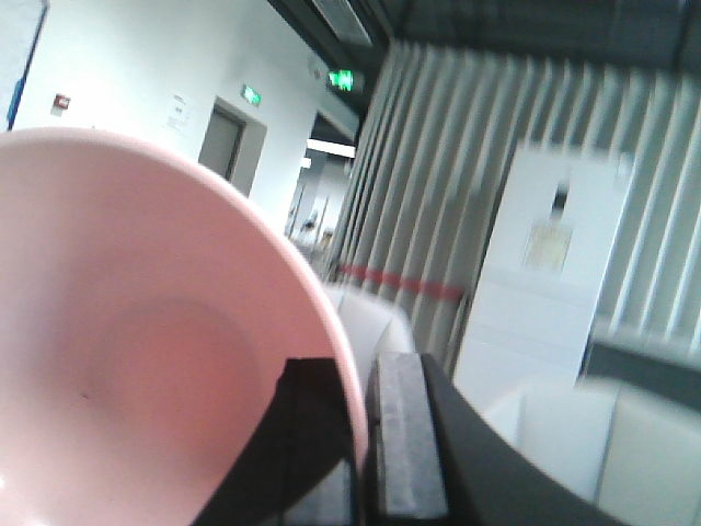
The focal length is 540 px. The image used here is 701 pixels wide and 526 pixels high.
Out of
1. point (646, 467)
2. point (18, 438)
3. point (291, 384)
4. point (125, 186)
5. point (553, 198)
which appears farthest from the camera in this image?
point (553, 198)

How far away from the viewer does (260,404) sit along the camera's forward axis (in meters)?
0.160

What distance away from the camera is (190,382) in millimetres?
164

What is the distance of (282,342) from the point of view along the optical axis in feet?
0.495

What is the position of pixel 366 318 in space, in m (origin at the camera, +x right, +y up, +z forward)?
(0.050, -0.184, 1.457)

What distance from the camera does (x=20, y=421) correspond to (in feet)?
0.504

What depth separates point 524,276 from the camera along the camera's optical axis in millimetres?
2775

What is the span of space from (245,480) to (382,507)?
2.0cm

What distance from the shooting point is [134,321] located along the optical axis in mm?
163

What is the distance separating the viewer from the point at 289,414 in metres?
0.095

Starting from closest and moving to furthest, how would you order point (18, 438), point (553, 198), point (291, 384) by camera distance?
point (291, 384)
point (18, 438)
point (553, 198)

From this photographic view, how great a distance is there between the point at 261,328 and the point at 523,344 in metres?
2.790

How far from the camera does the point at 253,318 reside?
0.155 metres

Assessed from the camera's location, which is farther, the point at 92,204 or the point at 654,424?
the point at 654,424

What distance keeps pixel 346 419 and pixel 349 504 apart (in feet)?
0.066

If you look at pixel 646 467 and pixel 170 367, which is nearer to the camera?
pixel 170 367

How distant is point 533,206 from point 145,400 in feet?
9.260

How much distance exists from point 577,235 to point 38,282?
9.218ft

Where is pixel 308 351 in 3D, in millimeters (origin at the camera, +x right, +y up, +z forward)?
(-10, -26, 141)

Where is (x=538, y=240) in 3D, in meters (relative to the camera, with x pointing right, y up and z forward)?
(0.972, 0.050, 2.759)

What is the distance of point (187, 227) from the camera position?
0.140 m

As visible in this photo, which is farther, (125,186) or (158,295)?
(158,295)

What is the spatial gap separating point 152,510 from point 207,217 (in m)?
0.087
